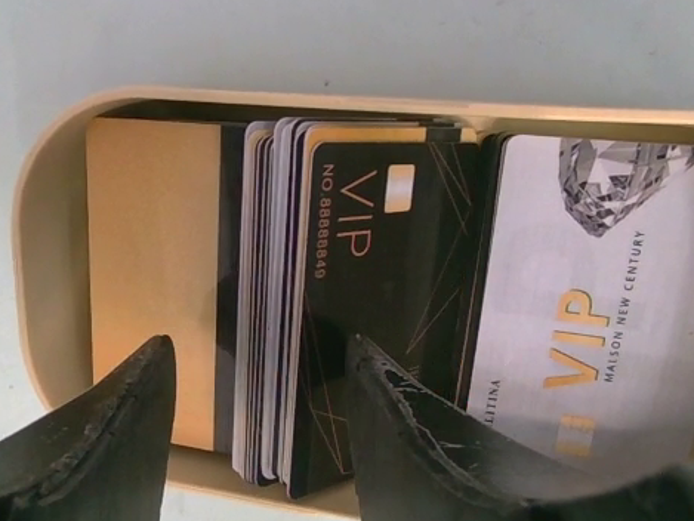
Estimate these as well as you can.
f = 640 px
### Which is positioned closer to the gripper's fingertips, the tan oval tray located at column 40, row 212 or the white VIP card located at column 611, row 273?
the tan oval tray

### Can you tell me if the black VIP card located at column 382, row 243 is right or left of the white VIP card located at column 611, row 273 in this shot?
left

